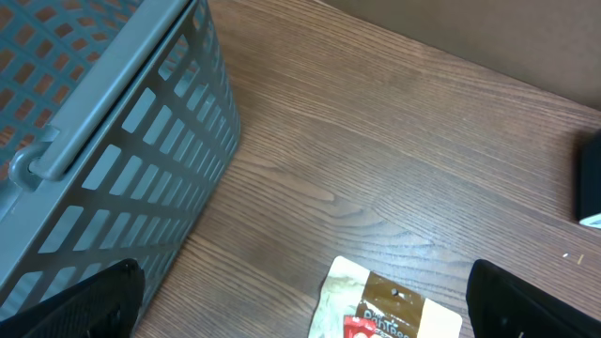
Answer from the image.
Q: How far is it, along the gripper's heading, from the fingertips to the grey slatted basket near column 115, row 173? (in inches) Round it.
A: 3 in
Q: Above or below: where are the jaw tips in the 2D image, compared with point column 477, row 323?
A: above
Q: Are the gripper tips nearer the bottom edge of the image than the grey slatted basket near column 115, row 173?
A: yes
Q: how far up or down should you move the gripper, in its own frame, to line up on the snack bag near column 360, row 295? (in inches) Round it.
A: down by 8 in
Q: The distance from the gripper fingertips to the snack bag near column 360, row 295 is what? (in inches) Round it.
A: 11 in
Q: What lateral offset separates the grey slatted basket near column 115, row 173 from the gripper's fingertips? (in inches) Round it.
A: left by 4 in
